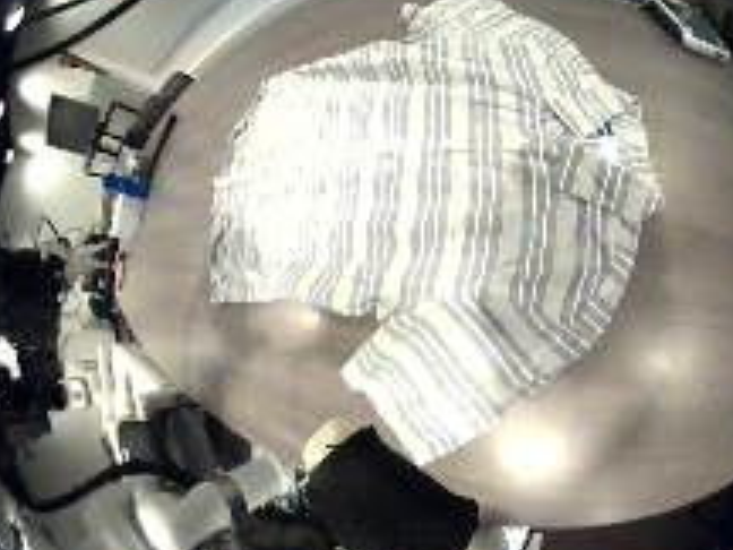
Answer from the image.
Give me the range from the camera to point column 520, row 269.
23.4 cm.
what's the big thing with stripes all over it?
it's a shirt.
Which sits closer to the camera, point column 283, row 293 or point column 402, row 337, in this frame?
Point column 402, row 337.
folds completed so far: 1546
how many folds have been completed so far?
1546 folds have been completed so far.
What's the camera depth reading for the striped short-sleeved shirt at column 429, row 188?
29.1 cm.
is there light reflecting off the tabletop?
yes, there are bright spots of light shining on it.
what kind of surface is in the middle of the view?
it's a smooth brownish tabletop that looks like wood.
